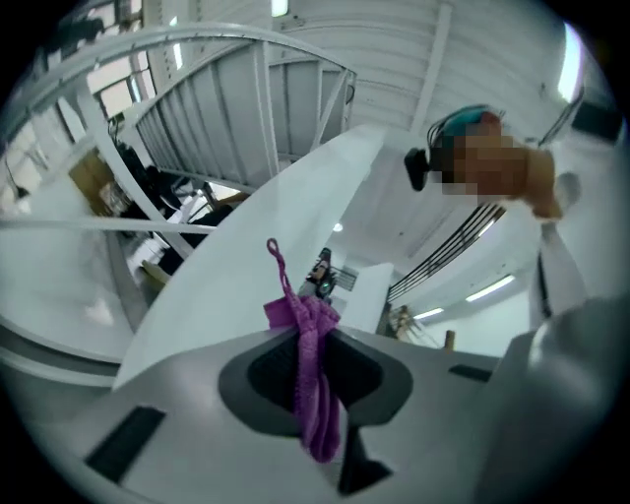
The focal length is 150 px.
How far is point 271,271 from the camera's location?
28.5 cm

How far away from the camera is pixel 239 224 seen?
346 mm

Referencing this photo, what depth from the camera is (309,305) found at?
10.2 centimetres

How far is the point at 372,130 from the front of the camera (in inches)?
38.56

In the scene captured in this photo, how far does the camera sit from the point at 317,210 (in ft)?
1.26

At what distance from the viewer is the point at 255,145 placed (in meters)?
0.47

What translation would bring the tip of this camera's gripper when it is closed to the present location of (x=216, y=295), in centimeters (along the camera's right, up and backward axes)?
(-19.6, -3.2, -14.2)

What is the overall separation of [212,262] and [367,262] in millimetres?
6817

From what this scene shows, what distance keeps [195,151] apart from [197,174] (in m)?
0.21

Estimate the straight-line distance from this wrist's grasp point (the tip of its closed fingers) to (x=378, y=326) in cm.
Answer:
240.5

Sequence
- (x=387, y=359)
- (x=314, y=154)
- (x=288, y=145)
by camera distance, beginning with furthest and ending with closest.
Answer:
(x=288, y=145)
(x=314, y=154)
(x=387, y=359)

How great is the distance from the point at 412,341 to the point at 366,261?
4068mm

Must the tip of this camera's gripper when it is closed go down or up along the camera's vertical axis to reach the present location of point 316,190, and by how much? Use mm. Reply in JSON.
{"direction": "up", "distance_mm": 240}

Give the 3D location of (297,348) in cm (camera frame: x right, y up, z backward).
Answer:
(-1.1, -6.9, -9.4)

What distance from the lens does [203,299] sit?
246 millimetres

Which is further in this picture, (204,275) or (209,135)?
(209,135)

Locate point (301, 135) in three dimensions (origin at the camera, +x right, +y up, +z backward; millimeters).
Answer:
(-69, 697, -752)

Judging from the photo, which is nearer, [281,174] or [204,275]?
[204,275]

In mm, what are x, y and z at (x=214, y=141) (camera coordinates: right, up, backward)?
(-472, 528, -531)

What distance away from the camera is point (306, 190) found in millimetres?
428

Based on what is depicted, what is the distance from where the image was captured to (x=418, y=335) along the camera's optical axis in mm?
2874

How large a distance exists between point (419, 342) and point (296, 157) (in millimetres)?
4194

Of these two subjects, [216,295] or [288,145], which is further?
[288,145]

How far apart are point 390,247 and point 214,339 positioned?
7.18 meters

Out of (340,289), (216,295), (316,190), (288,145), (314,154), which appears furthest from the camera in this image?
(340,289)

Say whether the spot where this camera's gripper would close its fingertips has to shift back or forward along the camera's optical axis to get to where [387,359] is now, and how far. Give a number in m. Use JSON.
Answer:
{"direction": "back", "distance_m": 0.054}

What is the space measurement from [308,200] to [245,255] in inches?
8.90
